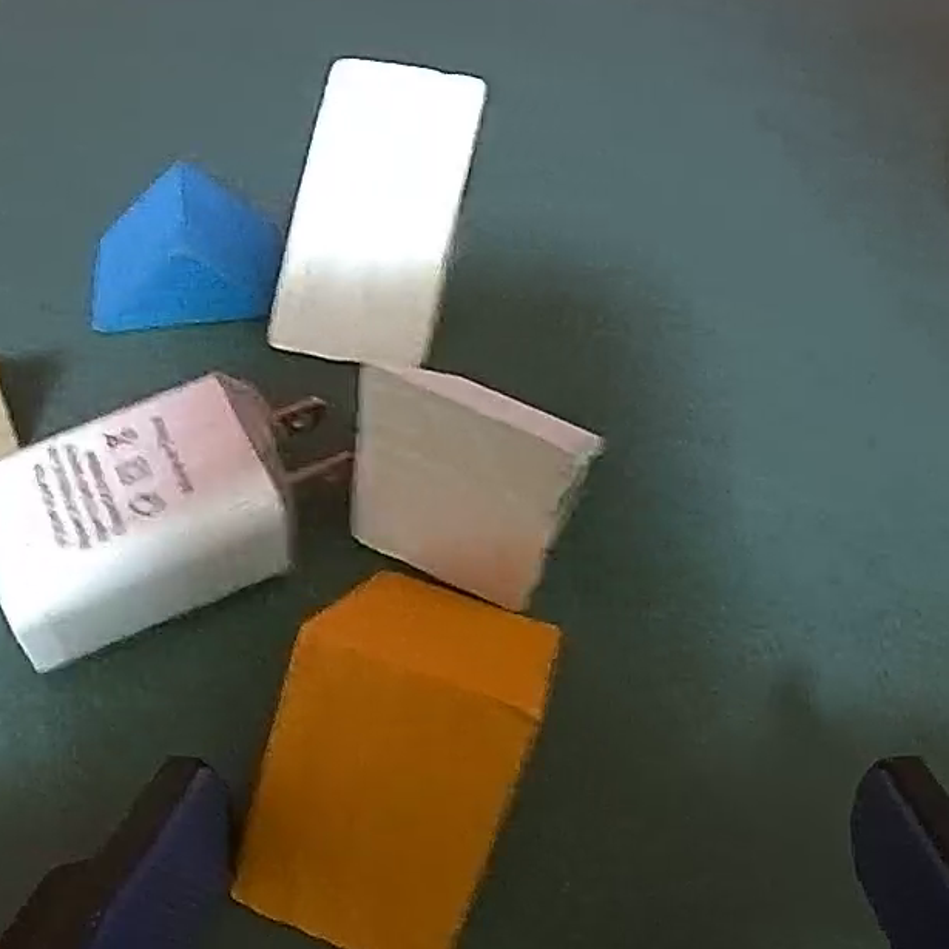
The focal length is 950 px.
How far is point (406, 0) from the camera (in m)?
0.276
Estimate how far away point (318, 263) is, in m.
0.170
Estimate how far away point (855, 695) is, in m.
0.154
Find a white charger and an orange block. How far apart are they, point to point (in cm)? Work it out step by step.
White charger: pixel (128, 520), depth ≈ 12.2 cm
Orange block: pixel (411, 702), depth ≈ 10.7 cm
Gap across the image ≈ 4.7 cm
Depth gap = 12.2 - 10.7 = 1.5 cm
Straight-line distance = √(gap across the image² + depth gap²) = √(4.7² + 1.5²) = 4.9 cm
